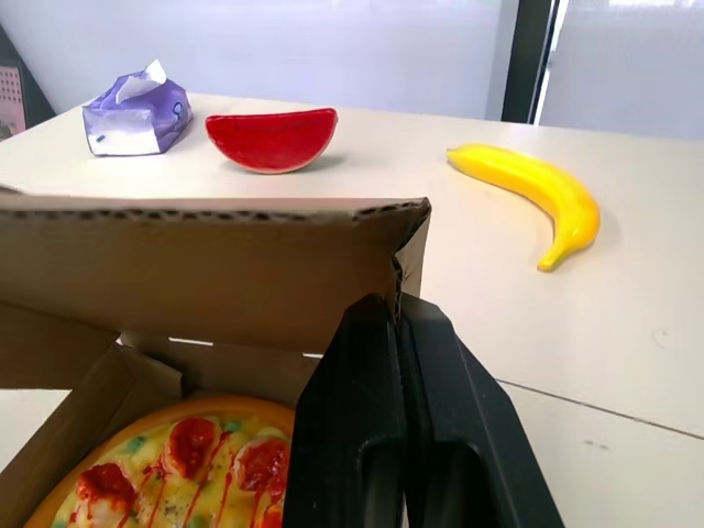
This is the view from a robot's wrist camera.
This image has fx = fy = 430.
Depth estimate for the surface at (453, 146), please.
51.4 cm.

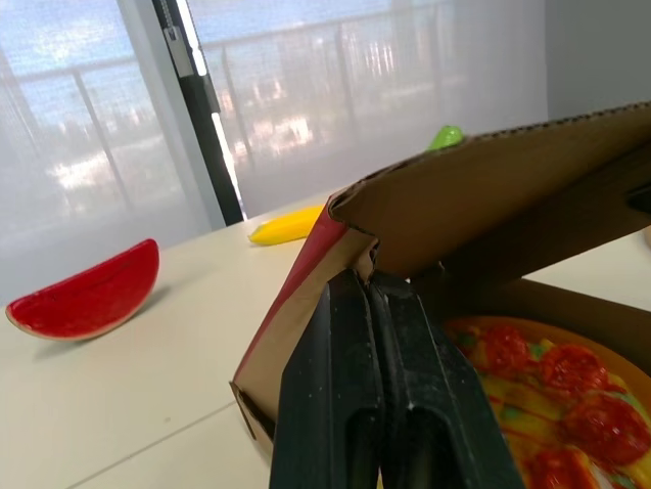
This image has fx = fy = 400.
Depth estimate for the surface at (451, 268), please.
27.6 cm.

